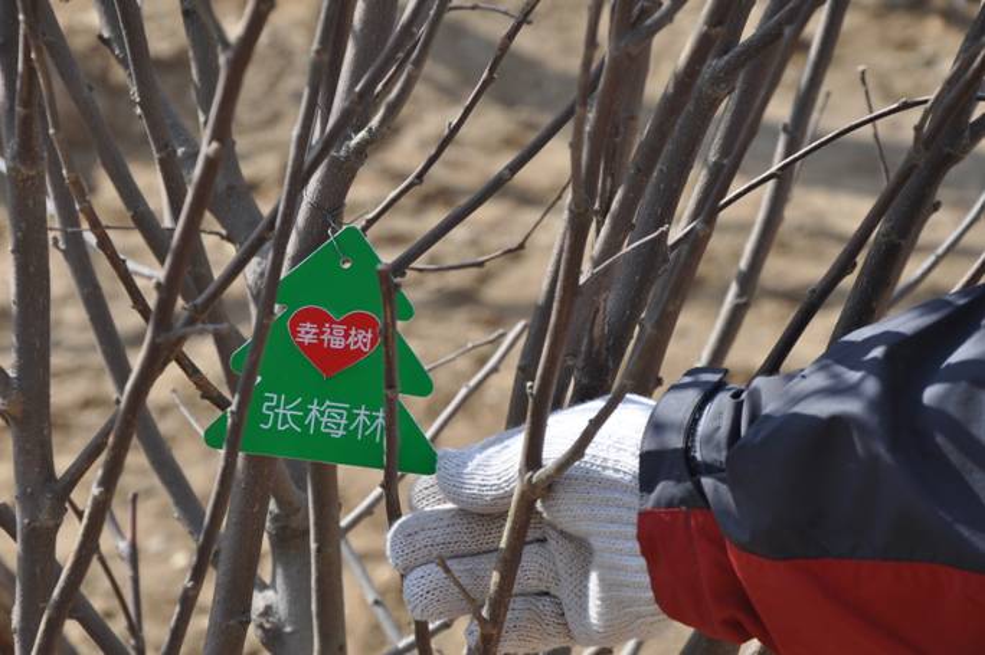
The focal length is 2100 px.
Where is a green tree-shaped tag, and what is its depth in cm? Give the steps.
Location: (331, 366)
Opposite edges: (326, 461), (346, 228)
Size in pixels = √((346 − 326)² + (461 − 228)²) = 234 px
Real size ≈ 9.5 cm
Depth = focal length × real size ÷ size in pixels = 2100 × 9.5 ÷ 234 = 85.3 cm
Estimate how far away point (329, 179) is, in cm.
89.6
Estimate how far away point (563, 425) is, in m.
0.878
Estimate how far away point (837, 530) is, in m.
0.816
